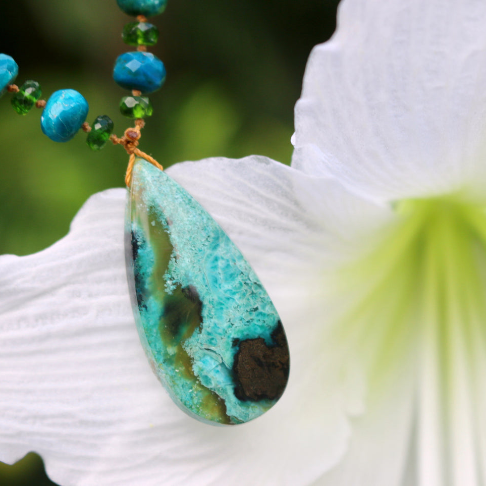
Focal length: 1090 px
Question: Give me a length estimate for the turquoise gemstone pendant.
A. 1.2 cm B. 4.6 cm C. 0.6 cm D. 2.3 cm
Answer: B

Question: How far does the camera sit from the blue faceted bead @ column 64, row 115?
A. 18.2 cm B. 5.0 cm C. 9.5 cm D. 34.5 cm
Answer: A

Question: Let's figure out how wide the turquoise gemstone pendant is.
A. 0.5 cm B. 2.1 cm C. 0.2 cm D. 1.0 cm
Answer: B

